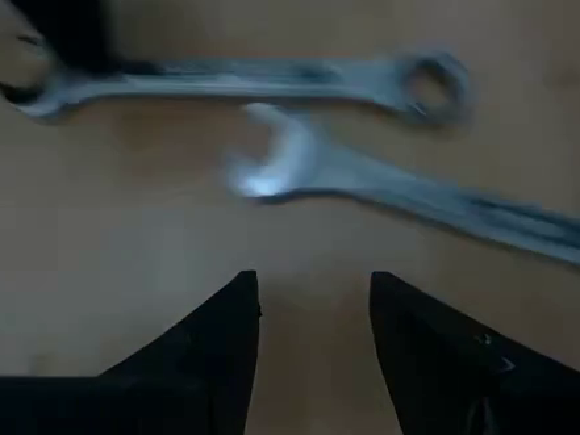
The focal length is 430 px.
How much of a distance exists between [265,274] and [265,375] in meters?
0.027

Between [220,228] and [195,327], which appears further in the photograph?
[220,228]

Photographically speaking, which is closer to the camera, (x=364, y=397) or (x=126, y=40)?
(x=364, y=397)

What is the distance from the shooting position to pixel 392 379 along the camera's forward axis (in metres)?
0.091

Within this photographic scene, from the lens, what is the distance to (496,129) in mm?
132

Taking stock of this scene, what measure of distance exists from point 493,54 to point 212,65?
0.089 m

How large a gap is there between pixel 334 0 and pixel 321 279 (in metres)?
0.091

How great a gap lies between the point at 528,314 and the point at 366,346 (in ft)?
0.150

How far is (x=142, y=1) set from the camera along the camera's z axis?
5.50 inches

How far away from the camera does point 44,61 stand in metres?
0.134

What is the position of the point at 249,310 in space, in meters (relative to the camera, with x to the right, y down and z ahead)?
(-0.008, 0.019, 0.085)

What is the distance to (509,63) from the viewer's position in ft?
0.448

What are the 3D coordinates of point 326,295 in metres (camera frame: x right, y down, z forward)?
(0.010, 0.022, 0.120)

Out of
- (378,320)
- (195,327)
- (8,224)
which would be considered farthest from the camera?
(8,224)

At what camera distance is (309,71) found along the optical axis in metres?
0.135

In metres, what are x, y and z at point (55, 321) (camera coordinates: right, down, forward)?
(-0.066, 0.029, 0.117)

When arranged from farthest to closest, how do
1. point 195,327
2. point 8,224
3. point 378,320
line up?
point 8,224
point 378,320
point 195,327

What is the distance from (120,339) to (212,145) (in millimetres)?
62

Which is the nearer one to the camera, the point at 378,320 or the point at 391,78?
the point at 378,320

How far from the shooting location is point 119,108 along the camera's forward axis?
0.131 metres

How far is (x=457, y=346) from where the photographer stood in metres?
0.068

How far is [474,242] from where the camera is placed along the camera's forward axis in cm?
12.4

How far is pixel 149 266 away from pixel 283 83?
0.226ft
